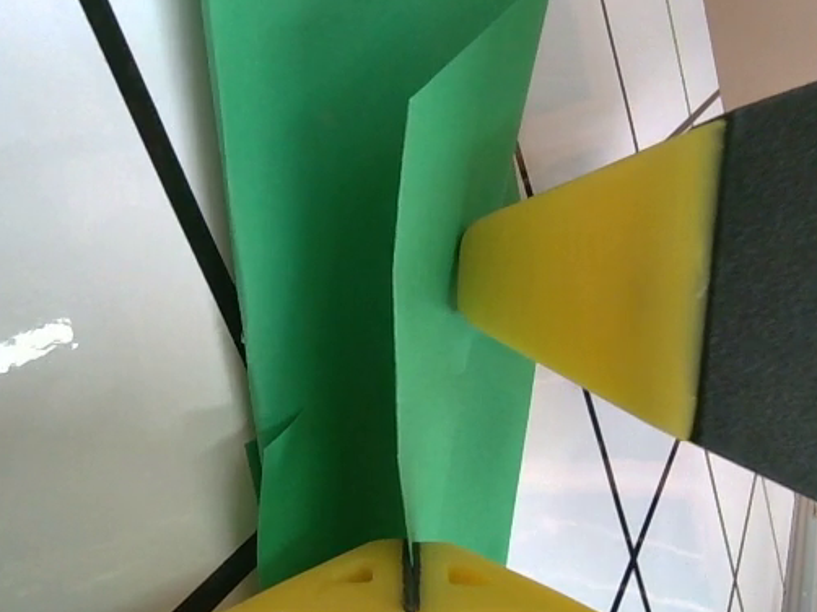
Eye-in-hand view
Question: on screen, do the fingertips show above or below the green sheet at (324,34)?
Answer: below

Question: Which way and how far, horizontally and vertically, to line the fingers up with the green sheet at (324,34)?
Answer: 0.5 inches left; 2.8 inches up

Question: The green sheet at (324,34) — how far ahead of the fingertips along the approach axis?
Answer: ~1.6 inches

